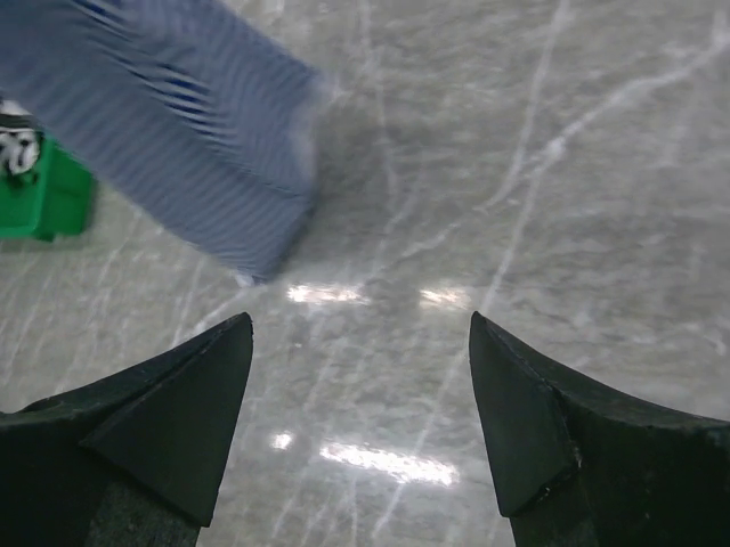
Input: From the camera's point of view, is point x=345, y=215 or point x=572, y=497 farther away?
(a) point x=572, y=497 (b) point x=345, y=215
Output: b
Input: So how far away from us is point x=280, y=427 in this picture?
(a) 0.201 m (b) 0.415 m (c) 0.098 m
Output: b
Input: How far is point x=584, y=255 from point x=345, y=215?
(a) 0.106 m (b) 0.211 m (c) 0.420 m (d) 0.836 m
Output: b
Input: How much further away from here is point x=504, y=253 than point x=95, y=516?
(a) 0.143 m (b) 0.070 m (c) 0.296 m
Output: c
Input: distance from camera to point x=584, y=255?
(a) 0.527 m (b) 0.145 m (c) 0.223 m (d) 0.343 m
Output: d
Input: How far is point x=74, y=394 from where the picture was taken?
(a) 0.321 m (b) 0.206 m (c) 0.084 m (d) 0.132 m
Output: c
